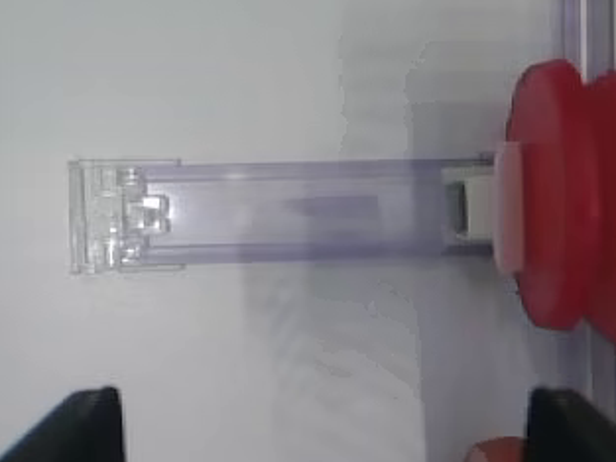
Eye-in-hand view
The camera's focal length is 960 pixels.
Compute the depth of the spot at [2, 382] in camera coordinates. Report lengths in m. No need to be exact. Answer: 0.33
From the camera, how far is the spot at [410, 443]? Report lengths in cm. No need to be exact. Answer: 34
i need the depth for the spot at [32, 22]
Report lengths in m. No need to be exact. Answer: 0.33
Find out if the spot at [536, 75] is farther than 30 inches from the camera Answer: no
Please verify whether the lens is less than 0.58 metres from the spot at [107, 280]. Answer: yes
